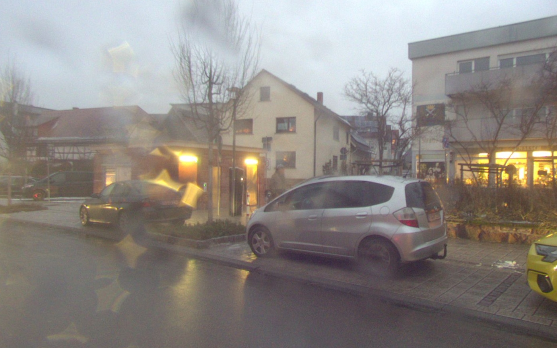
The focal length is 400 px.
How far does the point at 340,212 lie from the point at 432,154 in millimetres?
21311

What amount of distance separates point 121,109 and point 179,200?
47087mm

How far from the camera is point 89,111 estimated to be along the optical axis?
56378mm

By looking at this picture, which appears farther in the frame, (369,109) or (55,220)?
(55,220)

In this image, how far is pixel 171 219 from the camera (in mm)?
10924

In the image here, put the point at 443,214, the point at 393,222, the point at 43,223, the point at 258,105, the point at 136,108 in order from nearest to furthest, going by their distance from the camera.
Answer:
the point at 393,222 → the point at 443,214 → the point at 43,223 → the point at 258,105 → the point at 136,108

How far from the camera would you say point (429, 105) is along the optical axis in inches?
1005

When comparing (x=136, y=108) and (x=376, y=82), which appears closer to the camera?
(x=376, y=82)

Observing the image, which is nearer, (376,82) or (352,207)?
(352,207)

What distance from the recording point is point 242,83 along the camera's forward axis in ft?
33.0

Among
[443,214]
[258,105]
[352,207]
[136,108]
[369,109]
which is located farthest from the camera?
[136,108]

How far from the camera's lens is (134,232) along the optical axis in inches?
435

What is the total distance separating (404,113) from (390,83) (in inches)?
47.8

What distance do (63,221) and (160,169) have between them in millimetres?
4388

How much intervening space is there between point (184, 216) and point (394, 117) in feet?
24.0

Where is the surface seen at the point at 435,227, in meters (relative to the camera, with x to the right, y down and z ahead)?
(2.38, 0.79, 5.86)

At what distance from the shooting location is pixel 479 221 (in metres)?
8.63

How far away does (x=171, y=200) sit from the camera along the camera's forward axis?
435 inches

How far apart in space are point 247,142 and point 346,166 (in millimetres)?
10694

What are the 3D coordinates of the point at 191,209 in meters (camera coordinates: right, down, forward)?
(-2.40, 0.98, 11.33)

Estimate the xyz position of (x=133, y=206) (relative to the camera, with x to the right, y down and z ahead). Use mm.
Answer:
(-3800, 830, 10817)

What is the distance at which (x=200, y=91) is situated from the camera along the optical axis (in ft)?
32.5

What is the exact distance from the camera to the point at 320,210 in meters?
6.59
